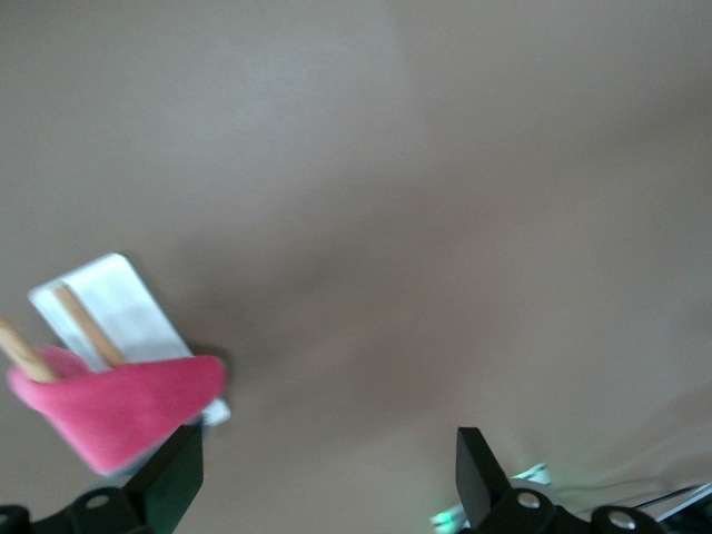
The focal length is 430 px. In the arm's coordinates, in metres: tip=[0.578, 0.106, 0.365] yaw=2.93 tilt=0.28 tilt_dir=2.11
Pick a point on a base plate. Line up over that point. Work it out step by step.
Base plate: at (124, 306)
Spot straight below the gripper: (290, 237)
Error right in the image ≈ -0.193 m
Error up in the image ≈ -0.067 m
Image right, in the arm's axes = (cos(yaw), sin(yaw)) = (cos(2.93), sin(2.93)) = (-0.978, 0.210)
Image up, in the arm's axes = (-sin(yaw), cos(yaw)) = (-0.210, -0.978)
Move = error right · image right + error up · image up = -0.193 · (-0.978, 0.210) + (-0.067) · (-0.210, -0.978) = (0.203, 0.025) m
Goal = tip + move = (0.578, 0.106) + (0.203, 0.025) = (0.781, 0.131) m
Length of the move = √(0.203² + 0.025²) = 0.205 m
Already lined up (within 0.02 m)? 0.205 ≥ 0.02, so no
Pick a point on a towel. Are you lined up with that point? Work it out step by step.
Towel: at (116, 401)
Spot straight below the gripper: (290, 237)
Error right in the image ≈ -0.175 m
Error up in the image ≈ -0.119 m
Image right, in the arm's axes = (cos(yaw), sin(yaw)) = (cos(2.93), sin(2.93)) = (-0.978, 0.210)
Image up, in the arm's axes = (-sin(yaw), cos(yaw)) = (-0.210, -0.978)
Move = error right · image right + error up · image up = -0.175 · (-0.978, 0.210) + (-0.119) · (-0.210, -0.978) = (0.196, 0.080) m
Goal = tip + move = (0.578, 0.106) + (0.196, 0.080) = (0.774, 0.186) m
Length of the move = √(0.196² + 0.080²) = 0.212 m
Lined up (within 0.02 m)? 0.212 ≥ 0.02, so no
